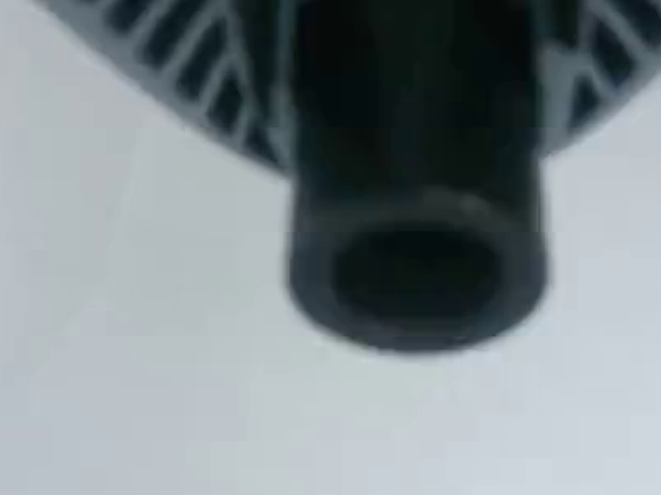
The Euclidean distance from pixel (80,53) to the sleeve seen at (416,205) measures 27.0 centimetres.
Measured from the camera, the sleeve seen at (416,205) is 7.3 centimetres away.
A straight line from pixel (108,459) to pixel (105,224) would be 8.9 centimetres long.
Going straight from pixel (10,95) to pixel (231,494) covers 17.7 centimetres.
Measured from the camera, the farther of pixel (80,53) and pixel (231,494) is pixel (80,53).
